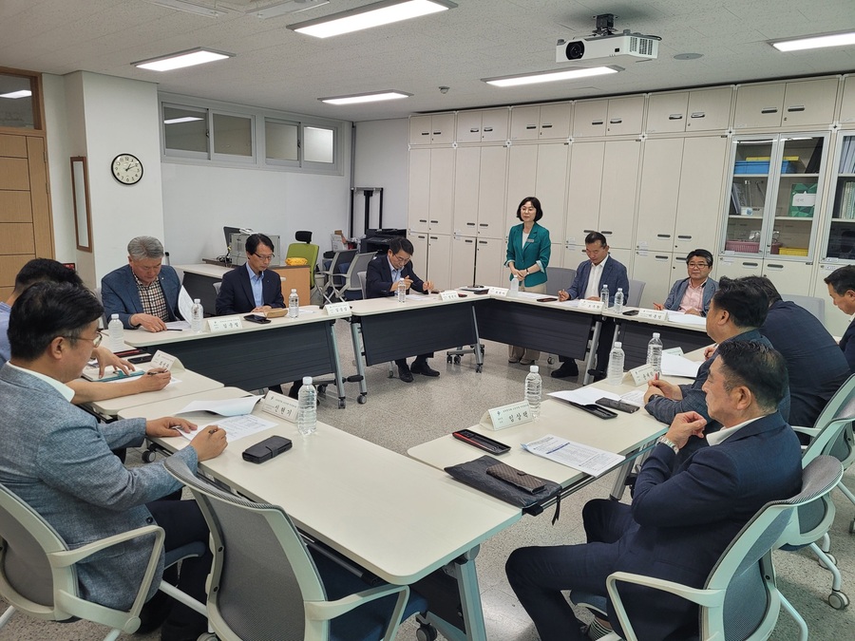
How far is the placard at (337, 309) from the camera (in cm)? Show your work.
Edges: (323, 309), (350, 307)
True size ≈ 20.2 cm
Apparent size = √((350 − 323)² + (309 − 307)²) = 27 px
Focal length ≈ 640 px
Depth = focal length × true size ÷ apparent size = 640 × 20.2 ÷ 27 = 478.8 cm
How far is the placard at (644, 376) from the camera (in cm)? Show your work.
Edges: (632, 378), (654, 370)
True size ≈ 11.3 cm
Apparent size = √((654 − 632)² + (378 − 370)²) = 23 px
Depth = focal length × true size ÷ apparent size = 640 × 11.3 ÷ 23 = 314.4 cm
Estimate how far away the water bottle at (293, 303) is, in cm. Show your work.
Edges: (294, 288), (292, 318)
True size ≈ 20.3 cm
Apparent size = √((294 − 292)² + (318 − 288)²) = 30 px
Depth = focal length × true size ÷ apparent size = 640 × 20.3 ÷ 30 = 433.1 cm
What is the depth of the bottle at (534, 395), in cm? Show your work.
Edges: (533, 365), (533, 418)
True size ≈ 20.2 cm
Apparent size = 418 − 365 = 53 px
Depth = focal length × true size ÷ apparent size = 640 × 20.2 ÷ 53 = 243.9 cm
